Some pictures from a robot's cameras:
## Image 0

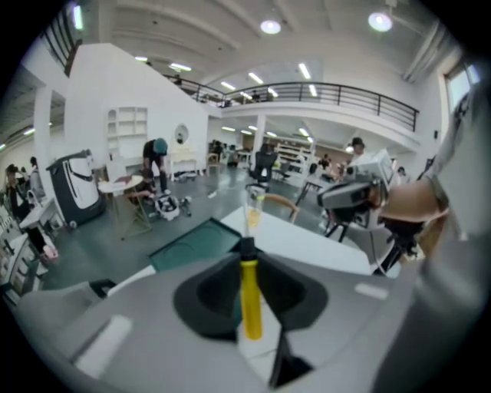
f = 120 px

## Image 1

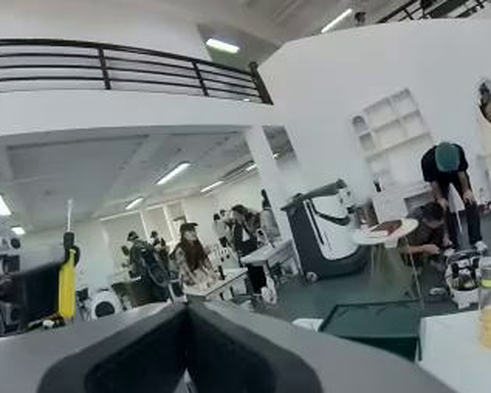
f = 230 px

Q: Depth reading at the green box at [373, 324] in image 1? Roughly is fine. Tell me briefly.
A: Roughly 0.5 metres from the viewpoint.
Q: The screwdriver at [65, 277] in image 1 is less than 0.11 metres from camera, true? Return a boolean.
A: false
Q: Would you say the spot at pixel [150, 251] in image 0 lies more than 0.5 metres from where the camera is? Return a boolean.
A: true
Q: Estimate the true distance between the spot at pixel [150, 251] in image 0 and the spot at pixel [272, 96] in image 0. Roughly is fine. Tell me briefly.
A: Best guess: 5.6 metres.
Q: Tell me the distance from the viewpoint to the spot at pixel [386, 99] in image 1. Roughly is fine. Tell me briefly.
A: 3.0 metres.
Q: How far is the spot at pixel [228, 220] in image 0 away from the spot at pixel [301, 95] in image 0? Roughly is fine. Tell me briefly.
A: Just about 4.8 metres.
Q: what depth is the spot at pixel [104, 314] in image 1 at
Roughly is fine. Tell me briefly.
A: Roughly 1.6 metres.
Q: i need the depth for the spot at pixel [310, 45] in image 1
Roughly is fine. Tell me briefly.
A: Close to 3.5 metres.
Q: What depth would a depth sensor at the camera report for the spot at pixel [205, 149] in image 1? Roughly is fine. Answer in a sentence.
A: I'd estimate 4.4 metres.
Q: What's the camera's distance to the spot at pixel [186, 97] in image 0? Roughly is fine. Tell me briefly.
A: Maybe 2.4 metres.
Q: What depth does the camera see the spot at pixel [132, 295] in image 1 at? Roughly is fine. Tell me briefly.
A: 4.1 metres, roughly.
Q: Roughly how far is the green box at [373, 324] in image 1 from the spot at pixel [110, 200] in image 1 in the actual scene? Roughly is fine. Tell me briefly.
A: Estimated: 5.5 metres.
